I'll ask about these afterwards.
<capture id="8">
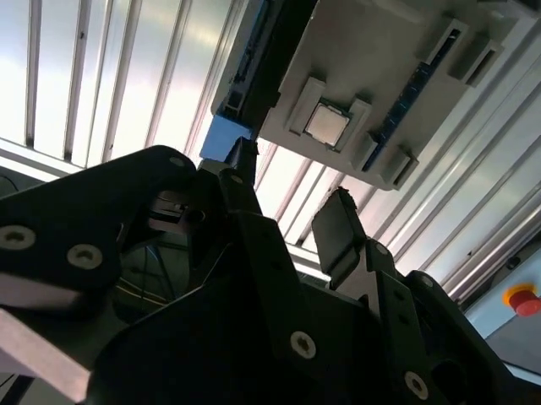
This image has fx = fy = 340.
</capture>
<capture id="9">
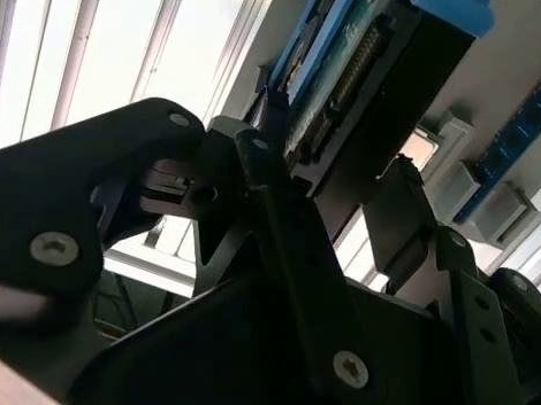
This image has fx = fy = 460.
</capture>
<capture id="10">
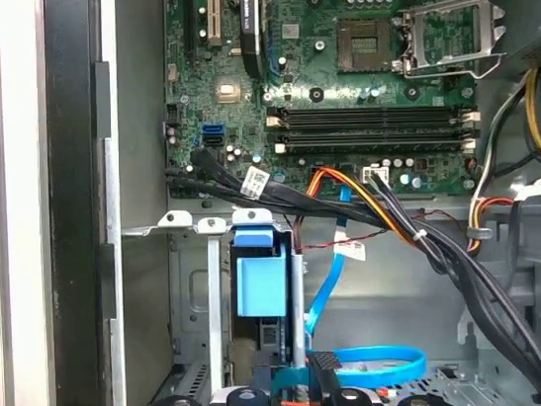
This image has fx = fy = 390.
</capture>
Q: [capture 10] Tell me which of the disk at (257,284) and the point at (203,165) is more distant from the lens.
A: the point at (203,165)
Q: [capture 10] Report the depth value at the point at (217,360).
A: 17.4 centimeters
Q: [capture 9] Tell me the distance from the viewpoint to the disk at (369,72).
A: 10.3 centimeters
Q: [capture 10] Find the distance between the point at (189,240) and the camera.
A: 32.6 centimeters
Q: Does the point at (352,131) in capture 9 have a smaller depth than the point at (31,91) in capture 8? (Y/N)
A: Y
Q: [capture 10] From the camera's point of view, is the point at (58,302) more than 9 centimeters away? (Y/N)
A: Y
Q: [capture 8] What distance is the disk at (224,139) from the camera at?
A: 17.4 centimeters
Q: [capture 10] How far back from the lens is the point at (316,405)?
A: 13.0 centimeters
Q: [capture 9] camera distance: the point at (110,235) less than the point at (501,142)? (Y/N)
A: Y
